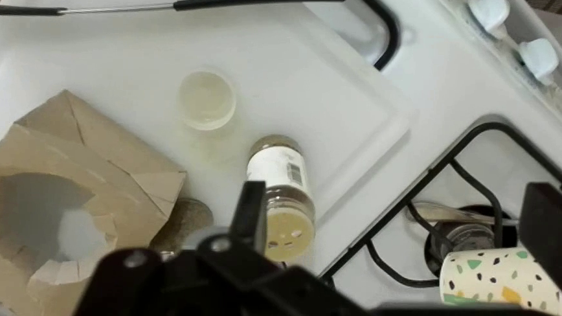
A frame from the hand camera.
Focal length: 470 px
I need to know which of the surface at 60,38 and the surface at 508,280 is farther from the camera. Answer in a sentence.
Seen from the camera, of the surface at 60,38 and the surface at 508,280 the further one is the surface at 508,280.
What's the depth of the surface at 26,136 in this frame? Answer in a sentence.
The surface at 26,136 sits 28.6 cm from the camera.
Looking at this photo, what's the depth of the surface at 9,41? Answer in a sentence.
The surface at 9,41 lies at roughly 34.1 cm from the camera.
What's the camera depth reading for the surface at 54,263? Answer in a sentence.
The camera sees the surface at 54,263 at a depth of 33.7 cm.
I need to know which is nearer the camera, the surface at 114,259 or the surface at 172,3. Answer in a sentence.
Between the surface at 114,259 and the surface at 172,3, the one more in the foreground is the surface at 114,259.
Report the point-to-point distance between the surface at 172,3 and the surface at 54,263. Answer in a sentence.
The Euclidean distance from the surface at 172,3 to the surface at 54,263 measures 19.7 cm.
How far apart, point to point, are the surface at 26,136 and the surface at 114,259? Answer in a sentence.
The real-world distance between the surface at 26,136 and the surface at 114,259 is approximately 21.3 cm.
